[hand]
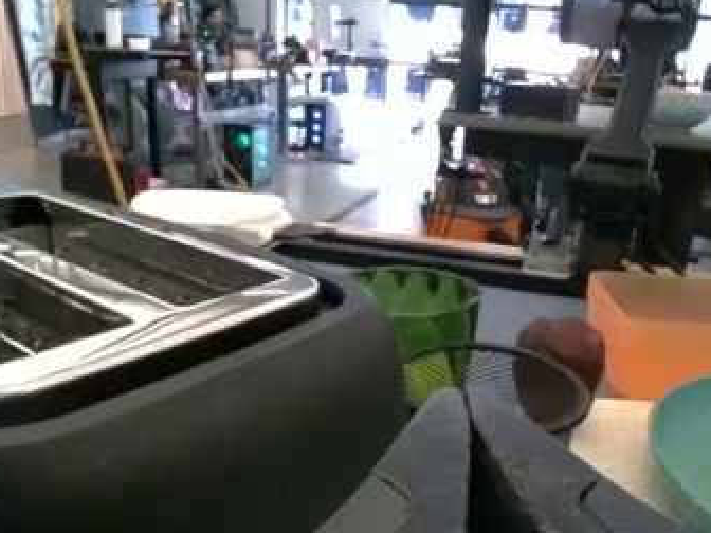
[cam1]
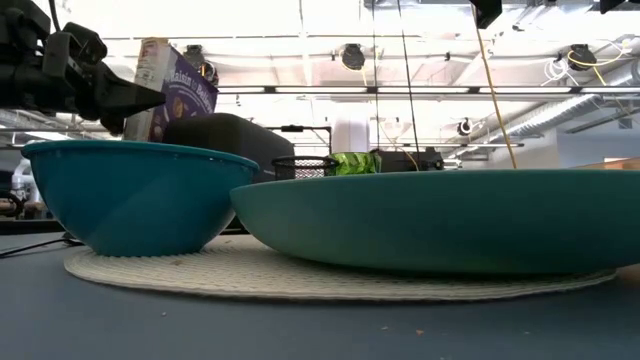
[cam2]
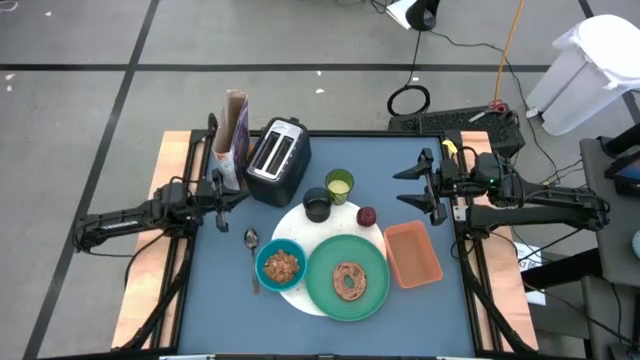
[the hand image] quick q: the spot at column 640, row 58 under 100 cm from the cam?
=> Yes
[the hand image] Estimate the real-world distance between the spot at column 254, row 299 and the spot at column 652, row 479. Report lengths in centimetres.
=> 33.3 cm
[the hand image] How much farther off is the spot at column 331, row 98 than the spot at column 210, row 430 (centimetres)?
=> 529.9 cm
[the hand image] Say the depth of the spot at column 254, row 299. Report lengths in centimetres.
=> 17.4 cm
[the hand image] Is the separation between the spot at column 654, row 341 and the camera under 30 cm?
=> No
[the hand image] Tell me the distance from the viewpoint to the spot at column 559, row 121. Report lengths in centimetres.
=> 111.4 cm
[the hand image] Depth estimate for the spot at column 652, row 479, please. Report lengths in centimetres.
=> 40.3 cm
